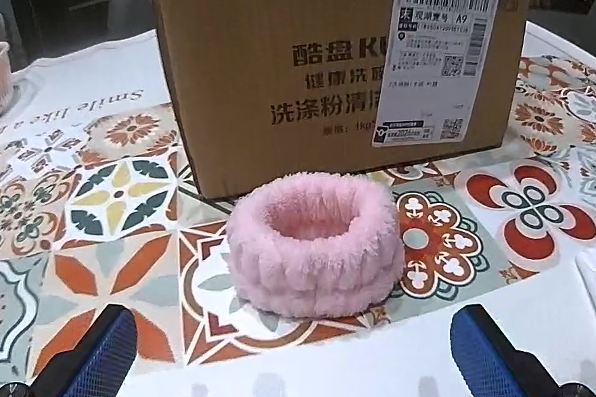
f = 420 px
If someone wrote a minus sign in front of their answer for the length of the cardboard box seen at column 277, row 38 minus the length of the pink fluffy scrunchie, did they err?
yes

The left gripper takes the cardboard box seen at column 277, row 38 and the right gripper takes the pink fluffy scrunchie, both held across their width. Which gripper is closed further, right arm or left arm?
right arm

